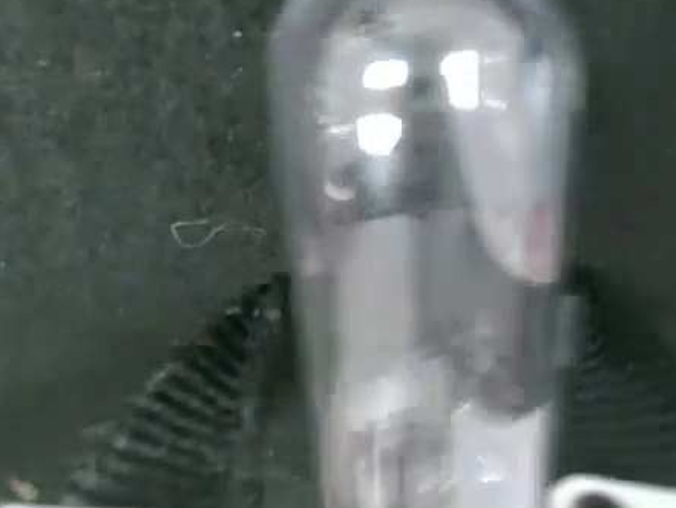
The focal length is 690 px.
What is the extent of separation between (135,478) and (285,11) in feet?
0.248

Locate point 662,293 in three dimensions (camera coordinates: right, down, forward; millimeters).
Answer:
(68, 8, 144)

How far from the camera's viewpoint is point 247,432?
0.100m

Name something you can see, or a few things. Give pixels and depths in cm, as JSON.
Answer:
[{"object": "dark cloth", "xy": [54, 26], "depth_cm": 12.3}]

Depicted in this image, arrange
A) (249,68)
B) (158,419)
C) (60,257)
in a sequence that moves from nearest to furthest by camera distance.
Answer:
(158,419) → (249,68) → (60,257)

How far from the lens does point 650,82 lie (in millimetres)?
122

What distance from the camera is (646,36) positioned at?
0.117m

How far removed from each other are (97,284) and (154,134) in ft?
0.124

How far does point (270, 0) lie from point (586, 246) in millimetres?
78

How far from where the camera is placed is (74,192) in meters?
0.140

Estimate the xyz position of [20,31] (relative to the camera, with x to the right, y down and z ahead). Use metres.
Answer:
(-0.056, -0.039, 0.124)

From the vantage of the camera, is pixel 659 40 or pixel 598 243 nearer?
pixel 659 40

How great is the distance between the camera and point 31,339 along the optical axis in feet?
0.523

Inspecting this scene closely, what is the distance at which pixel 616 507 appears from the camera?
7.8 centimetres

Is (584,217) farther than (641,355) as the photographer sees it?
Yes

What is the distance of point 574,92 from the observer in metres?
0.123

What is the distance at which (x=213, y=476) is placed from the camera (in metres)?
0.093

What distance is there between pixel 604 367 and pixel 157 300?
0.093m
